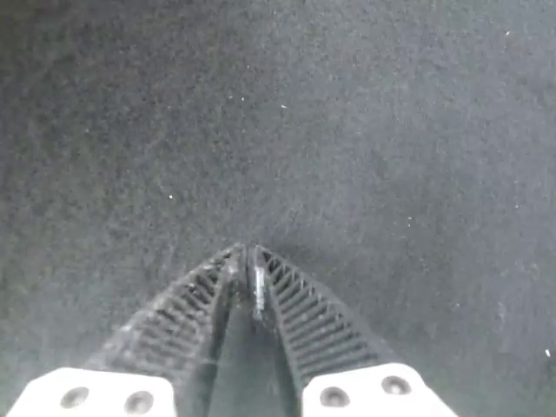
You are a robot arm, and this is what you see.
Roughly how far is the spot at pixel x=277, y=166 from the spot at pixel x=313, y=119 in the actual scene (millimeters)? 24 mm
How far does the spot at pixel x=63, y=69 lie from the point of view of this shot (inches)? 5.4 in
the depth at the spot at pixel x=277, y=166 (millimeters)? 148 mm
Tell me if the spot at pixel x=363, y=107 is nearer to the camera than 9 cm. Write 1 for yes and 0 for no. 0
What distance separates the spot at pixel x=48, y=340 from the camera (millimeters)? 127 mm
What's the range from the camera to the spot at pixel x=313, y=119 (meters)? 0.153 m
